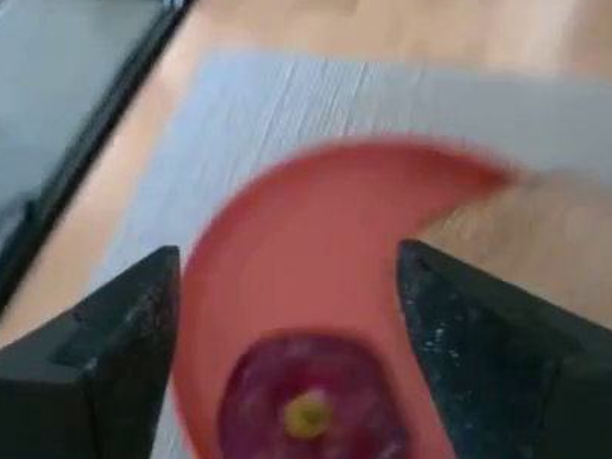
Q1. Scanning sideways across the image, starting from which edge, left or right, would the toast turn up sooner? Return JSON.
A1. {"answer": "right"}

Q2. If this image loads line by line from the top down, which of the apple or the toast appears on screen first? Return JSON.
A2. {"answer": "the toast"}

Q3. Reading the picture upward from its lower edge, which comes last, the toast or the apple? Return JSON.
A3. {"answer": "the toast"}

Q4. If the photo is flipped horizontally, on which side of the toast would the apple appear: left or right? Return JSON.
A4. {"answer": "right"}

